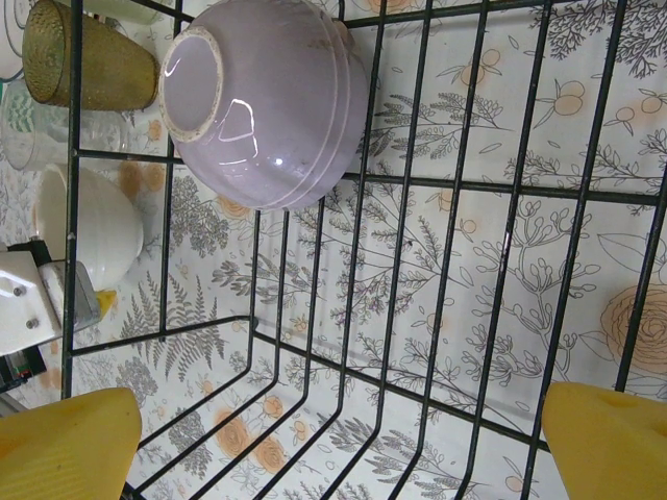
> Suppose a camera move to centre the amber cup is too large. Which side of centre will the amber cup end up on, left or right?
Right
> If you covered the left half of this photo with your hand, would most of the amber cup still be visible?
No
